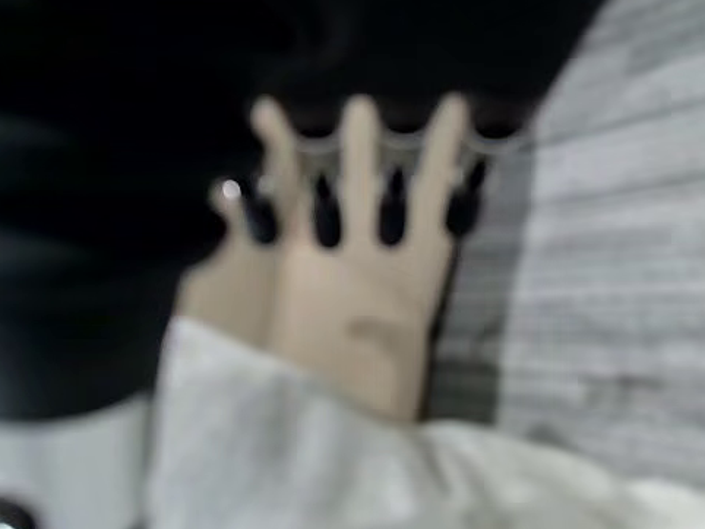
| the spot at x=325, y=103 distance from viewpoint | 4 inches |
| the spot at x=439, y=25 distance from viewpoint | 3 inches |
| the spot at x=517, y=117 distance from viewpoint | 4 inches |
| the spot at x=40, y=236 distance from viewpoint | 2 inches |
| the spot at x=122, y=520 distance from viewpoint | 3 inches |
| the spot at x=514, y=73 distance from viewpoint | 3 inches |
